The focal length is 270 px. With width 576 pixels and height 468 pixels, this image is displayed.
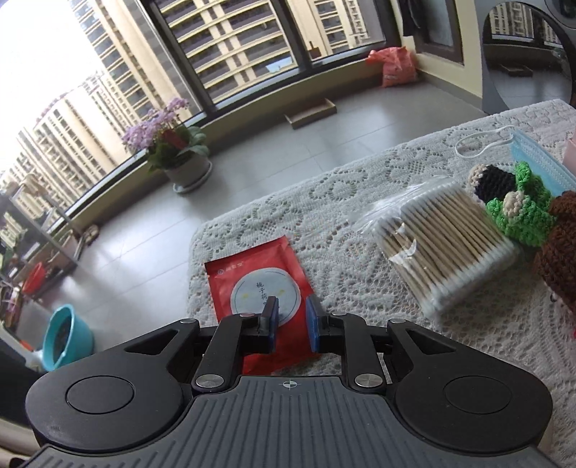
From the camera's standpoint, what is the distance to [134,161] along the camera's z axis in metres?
1.562

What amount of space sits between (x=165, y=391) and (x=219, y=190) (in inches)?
53.95

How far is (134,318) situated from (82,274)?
0.879 m

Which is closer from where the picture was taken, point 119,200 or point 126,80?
point 126,80

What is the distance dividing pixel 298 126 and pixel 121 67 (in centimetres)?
121.0

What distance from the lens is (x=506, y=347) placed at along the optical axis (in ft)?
0.358

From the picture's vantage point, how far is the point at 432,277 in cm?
13.6

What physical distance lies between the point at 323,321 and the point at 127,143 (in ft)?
5.168

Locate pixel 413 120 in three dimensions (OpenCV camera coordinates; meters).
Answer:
(0.626, -0.595, 1.173)

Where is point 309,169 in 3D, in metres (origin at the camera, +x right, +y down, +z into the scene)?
(0.088, -0.311, 1.196)

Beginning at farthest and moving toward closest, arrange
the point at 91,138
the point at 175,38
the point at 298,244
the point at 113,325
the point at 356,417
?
the point at 91,138 > the point at 175,38 > the point at 113,325 > the point at 298,244 > the point at 356,417

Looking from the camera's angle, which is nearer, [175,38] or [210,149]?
[175,38]

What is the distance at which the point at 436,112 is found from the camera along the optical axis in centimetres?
115.7

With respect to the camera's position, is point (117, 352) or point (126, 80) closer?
point (117, 352)

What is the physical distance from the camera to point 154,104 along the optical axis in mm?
1439

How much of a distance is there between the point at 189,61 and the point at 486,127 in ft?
5.473

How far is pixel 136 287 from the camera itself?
44.64 inches

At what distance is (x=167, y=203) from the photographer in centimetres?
148.8

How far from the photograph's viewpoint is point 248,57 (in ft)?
4.595

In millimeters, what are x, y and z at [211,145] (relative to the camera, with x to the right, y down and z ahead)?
(-509, -600, 1635)

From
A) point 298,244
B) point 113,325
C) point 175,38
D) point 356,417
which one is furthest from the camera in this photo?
point 175,38

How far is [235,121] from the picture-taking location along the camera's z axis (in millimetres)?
1567
